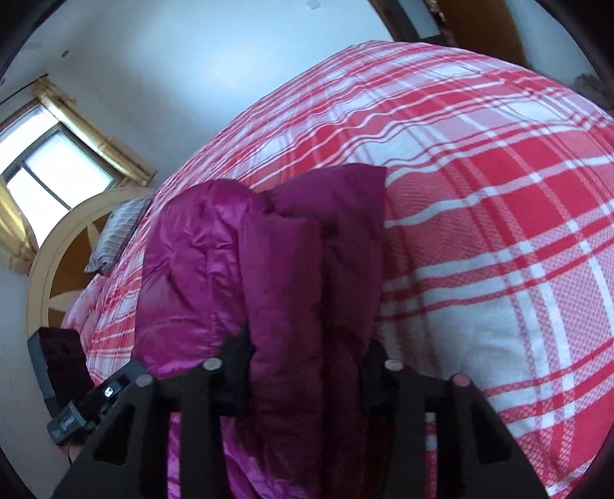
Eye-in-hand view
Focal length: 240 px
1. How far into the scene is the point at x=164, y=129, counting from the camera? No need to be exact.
1753 millimetres.
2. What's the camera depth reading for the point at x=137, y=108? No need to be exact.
1532 millimetres.
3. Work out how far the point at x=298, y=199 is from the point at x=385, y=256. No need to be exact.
61 millimetres.
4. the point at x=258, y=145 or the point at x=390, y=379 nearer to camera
The point at x=390, y=379.
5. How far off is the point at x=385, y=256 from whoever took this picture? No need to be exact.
134 millimetres.
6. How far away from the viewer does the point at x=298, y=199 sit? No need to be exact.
130 millimetres.
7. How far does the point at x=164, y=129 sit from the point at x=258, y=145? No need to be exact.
2054 millimetres.
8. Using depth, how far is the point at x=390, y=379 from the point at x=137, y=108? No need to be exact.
2628 millimetres.
